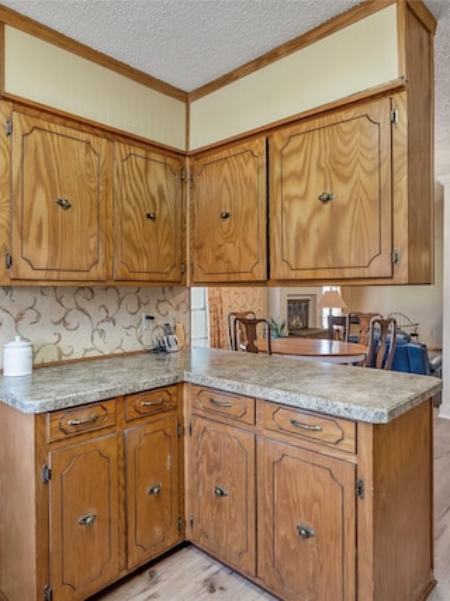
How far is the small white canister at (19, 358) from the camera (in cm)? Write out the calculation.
Edges: (18, 335), (18, 376)
Physical size ~ 19.1 cm
Size in the image = 376 - 335 = 41 px
Focal length ~ 420 px
Distance = focal length * physical size / size in the image = 420 * 19.1 / 41 = 195.7 cm
